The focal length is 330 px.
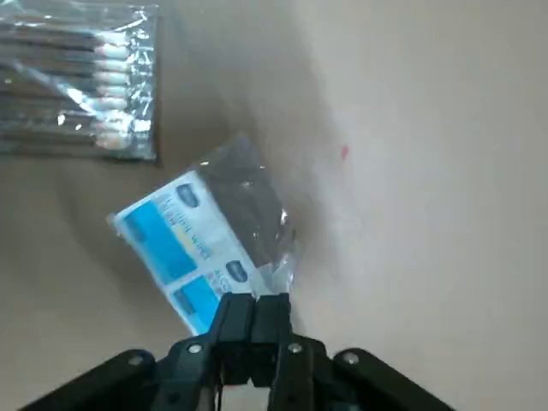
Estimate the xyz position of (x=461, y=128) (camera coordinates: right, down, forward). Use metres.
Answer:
(0.099, -0.043, 0.176)

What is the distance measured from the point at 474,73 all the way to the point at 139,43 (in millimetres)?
168

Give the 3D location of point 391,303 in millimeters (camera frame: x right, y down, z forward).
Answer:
(68, 56, 195)

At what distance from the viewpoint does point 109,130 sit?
6.40 inches

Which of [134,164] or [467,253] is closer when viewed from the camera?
[134,164]

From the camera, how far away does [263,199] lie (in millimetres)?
175

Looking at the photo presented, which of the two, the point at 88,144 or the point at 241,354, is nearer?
the point at 241,354

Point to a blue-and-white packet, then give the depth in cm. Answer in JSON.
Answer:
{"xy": [198, 250], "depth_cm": 15.7}

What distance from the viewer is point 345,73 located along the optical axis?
0.165 m

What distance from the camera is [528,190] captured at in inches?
7.33

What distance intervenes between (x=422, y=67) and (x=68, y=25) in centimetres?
17.2

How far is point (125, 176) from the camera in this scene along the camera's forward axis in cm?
16.8

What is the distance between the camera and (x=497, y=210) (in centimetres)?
18.7

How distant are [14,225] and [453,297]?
247mm

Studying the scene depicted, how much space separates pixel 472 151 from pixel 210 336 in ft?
0.538

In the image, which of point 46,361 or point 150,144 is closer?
point 150,144

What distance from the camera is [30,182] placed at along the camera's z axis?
16.5 centimetres

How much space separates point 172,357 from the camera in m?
0.095
